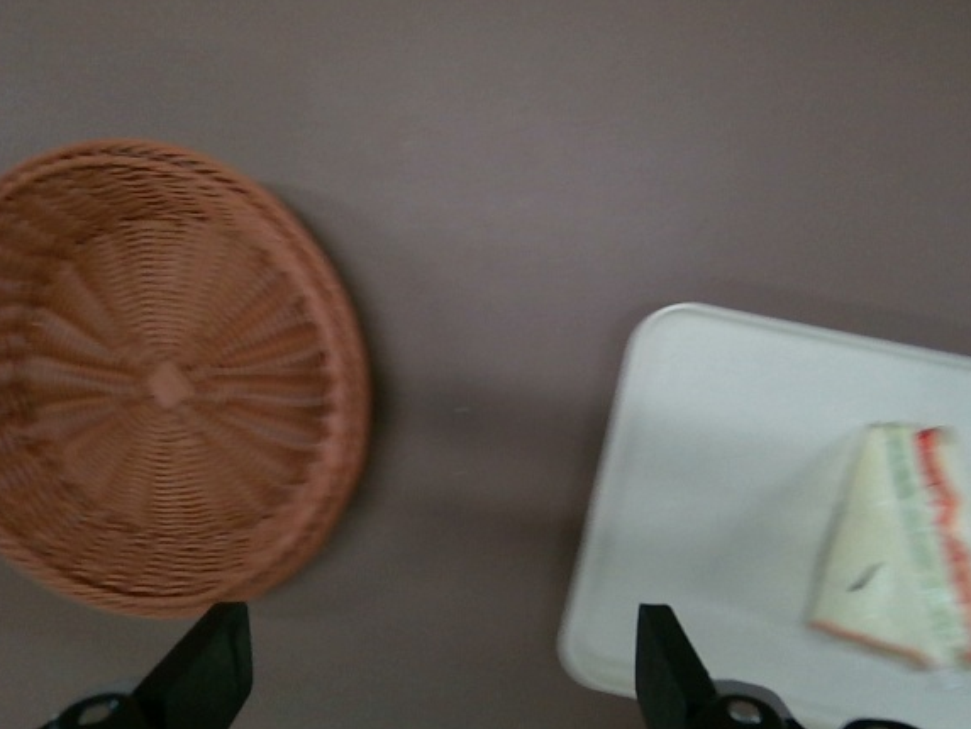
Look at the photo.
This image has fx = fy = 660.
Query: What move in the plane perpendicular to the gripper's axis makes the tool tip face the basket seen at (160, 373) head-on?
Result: 8.4 inches left, 0.9 inches up.
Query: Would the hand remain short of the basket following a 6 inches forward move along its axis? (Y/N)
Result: Y.
